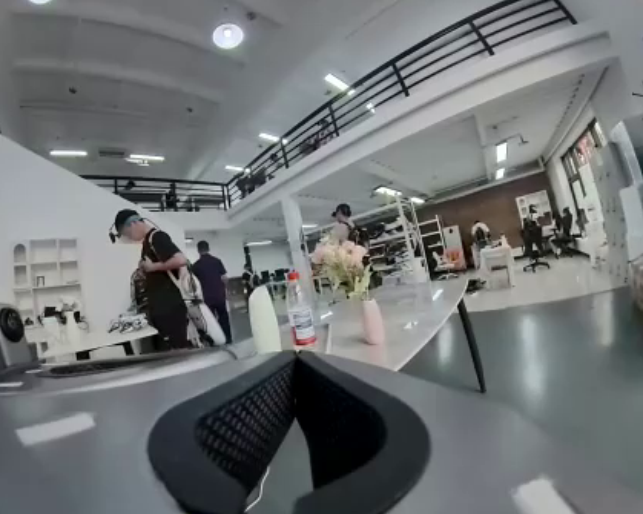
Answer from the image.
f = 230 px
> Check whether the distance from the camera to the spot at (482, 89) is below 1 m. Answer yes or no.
no
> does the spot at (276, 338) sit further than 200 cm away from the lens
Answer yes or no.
no
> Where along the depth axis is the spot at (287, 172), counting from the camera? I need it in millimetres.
~4080 mm
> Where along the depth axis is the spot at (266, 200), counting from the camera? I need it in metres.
~4.709 m
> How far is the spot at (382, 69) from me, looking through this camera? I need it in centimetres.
~283.6 cm
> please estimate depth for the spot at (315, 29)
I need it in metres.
~3.314 m
